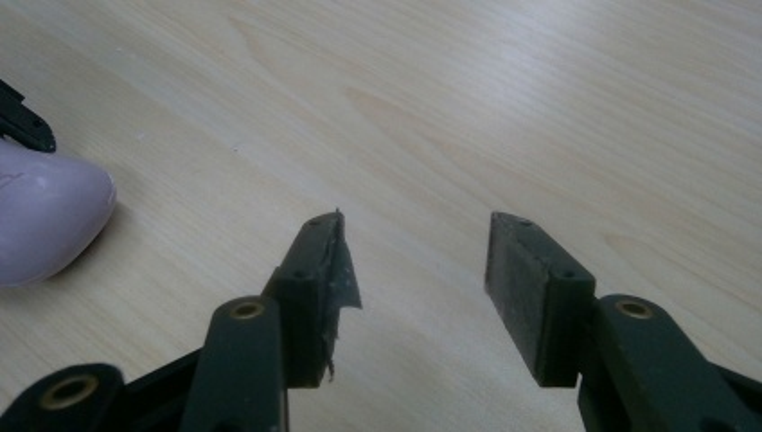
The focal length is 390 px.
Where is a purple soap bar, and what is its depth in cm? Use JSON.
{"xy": [56, 189], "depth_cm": 13.6}
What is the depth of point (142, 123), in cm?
18.7
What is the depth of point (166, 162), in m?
0.179
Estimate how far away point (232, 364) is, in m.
0.055
